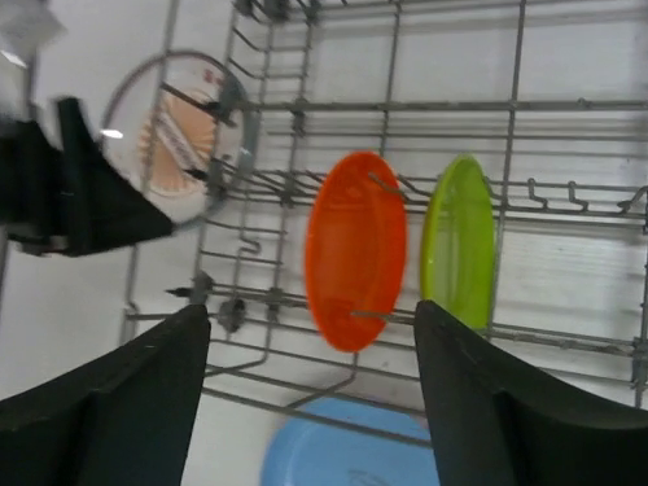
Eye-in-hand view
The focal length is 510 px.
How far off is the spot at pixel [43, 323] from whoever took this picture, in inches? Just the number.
25.3

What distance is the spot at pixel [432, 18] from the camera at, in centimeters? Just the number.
48.0

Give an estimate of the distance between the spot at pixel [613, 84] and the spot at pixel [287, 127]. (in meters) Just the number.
0.299

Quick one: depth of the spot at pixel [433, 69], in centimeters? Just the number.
47.5

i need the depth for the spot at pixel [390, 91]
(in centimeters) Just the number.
48.7

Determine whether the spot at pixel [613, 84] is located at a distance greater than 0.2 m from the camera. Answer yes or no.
Yes

